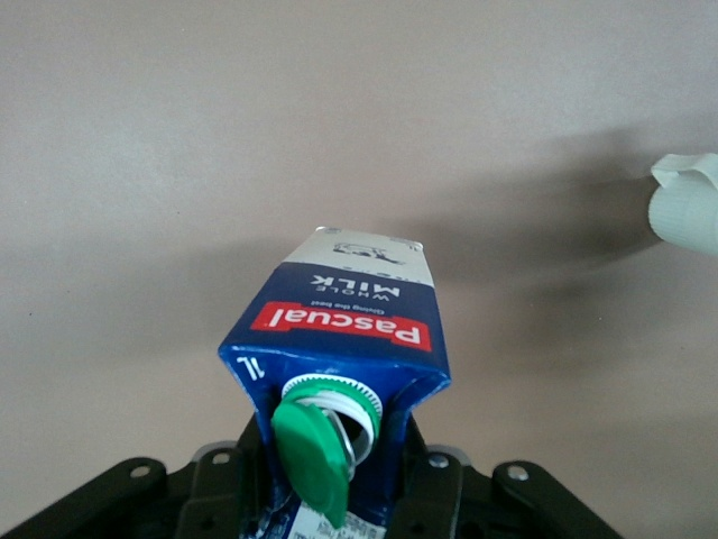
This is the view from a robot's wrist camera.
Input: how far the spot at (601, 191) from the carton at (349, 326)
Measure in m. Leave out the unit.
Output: 0.435
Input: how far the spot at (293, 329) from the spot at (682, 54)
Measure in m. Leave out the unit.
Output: 0.517
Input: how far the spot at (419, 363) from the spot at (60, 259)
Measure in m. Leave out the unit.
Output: 0.488
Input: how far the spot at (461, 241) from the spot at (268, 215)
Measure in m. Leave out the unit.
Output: 0.208
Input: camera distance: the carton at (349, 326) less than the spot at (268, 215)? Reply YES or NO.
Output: YES.
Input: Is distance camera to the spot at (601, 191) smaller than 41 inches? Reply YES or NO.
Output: YES.
